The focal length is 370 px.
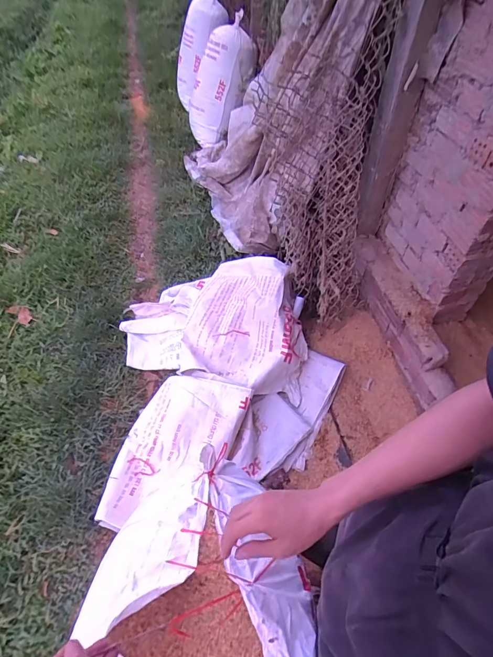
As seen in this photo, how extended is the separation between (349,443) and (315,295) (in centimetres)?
68.4

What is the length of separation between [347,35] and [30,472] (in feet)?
6.063

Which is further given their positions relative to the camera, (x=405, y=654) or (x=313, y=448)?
(x=313, y=448)

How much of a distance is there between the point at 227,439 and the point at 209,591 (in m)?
0.846

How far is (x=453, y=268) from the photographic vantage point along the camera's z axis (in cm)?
129.4

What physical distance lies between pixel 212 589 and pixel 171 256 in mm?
1797

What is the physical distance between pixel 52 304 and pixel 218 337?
94.3 cm

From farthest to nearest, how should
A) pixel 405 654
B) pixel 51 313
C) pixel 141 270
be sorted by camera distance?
pixel 141 270, pixel 51 313, pixel 405 654

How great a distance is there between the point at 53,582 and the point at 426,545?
1.297 m

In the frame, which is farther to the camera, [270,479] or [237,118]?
[237,118]

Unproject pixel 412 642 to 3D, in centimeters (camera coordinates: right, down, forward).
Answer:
(16.1, 30.5, 36.0)

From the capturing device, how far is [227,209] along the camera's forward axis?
2323 mm

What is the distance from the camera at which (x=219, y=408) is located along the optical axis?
1.493 m

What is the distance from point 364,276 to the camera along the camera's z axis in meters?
1.677

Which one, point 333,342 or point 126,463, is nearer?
point 126,463

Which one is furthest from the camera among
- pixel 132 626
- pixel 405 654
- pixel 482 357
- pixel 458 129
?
pixel 482 357

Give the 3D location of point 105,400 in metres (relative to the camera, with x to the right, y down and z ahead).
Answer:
(-0.608, 0.310, 1.596)

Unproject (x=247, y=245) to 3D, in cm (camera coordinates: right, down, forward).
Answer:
(0.4, -40.7, 182.6)

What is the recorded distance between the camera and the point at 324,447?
1.467 metres

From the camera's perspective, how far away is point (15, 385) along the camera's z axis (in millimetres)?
1662

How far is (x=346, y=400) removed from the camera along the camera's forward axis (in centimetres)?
156.4

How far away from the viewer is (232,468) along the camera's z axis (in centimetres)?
71.4

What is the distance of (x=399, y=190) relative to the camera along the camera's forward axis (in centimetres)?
150.2
